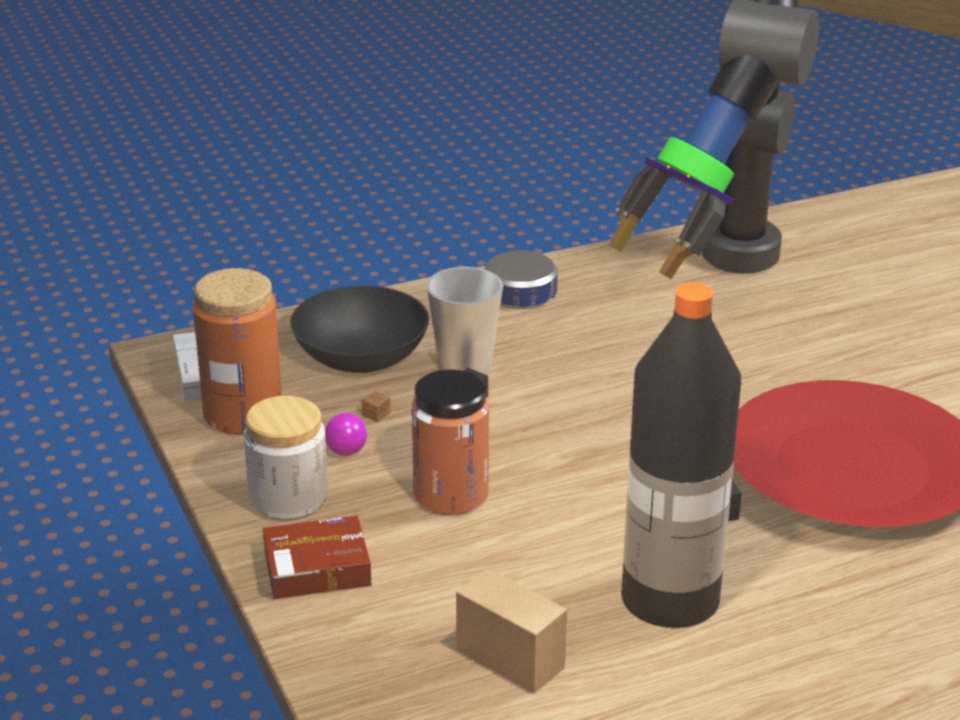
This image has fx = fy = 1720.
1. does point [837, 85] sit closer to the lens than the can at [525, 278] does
Nope
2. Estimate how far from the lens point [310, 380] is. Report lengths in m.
1.84
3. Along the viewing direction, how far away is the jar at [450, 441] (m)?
1.58
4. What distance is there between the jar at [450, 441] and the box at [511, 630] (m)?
0.23
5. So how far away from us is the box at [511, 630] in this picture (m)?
1.41
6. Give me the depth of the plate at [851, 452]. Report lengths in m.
1.72
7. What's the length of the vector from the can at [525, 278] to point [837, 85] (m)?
2.57
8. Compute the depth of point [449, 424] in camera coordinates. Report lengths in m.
1.58
